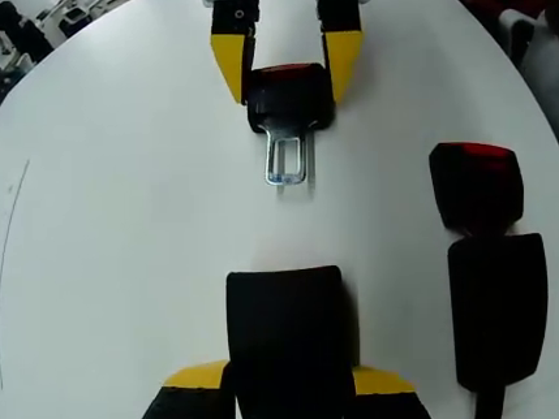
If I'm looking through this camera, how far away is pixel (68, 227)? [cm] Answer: approximately 19 cm
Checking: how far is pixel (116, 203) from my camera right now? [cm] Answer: approximately 18 cm
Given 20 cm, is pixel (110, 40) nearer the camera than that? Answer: no
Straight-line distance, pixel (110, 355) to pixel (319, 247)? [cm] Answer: approximately 15 cm
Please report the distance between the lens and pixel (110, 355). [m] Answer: approximately 0.14 m
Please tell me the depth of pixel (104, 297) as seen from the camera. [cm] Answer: approximately 16 cm
